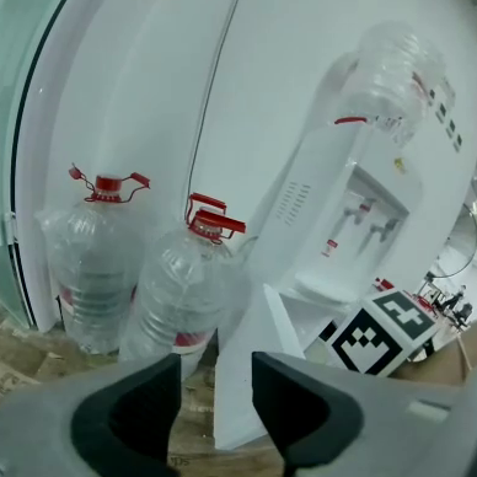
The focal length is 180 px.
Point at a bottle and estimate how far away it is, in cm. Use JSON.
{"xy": [183, 294], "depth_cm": 38.6}
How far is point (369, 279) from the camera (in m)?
0.469
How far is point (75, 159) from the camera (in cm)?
40.1
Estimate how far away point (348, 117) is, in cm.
36.5
